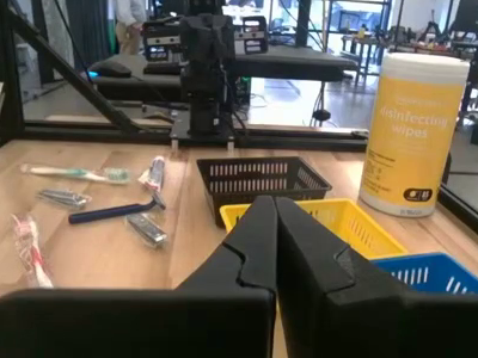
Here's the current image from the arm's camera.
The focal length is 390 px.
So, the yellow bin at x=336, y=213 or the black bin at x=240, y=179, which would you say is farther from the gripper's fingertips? black bin
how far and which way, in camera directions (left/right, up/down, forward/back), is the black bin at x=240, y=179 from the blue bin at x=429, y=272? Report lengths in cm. 16.9 left, 6.6 up and 20.1 forward
